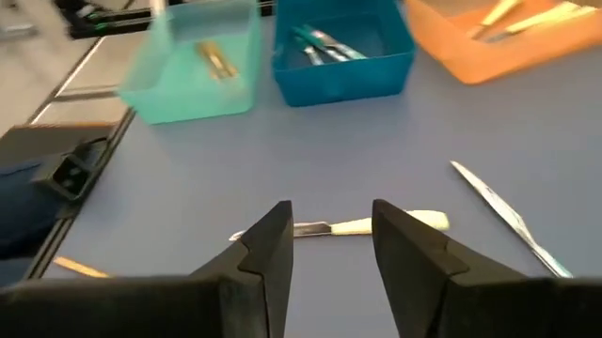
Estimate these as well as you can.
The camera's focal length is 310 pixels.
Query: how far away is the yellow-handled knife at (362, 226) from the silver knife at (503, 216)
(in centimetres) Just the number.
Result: 13.3
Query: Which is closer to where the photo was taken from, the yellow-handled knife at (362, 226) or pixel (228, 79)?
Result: yellow-handled knife at (362, 226)
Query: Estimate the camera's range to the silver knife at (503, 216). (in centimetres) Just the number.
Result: 28.9
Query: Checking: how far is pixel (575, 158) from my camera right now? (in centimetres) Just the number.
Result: 31.9
